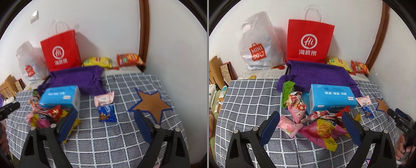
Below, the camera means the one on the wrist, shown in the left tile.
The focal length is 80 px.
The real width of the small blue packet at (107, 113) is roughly 5 cm.
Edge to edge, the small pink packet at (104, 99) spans 4 cm.
